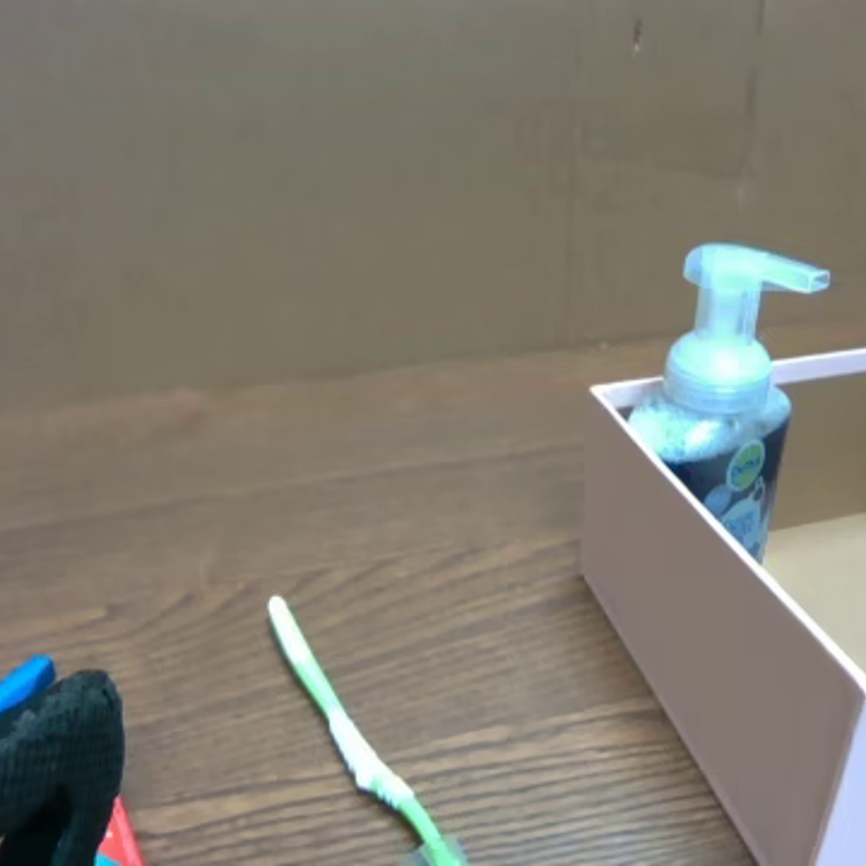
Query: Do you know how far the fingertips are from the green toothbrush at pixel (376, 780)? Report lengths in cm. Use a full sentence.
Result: The Euclidean distance from the gripper fingertips to the green toothbrush at pixel (376, 780) is 20.7 cm.
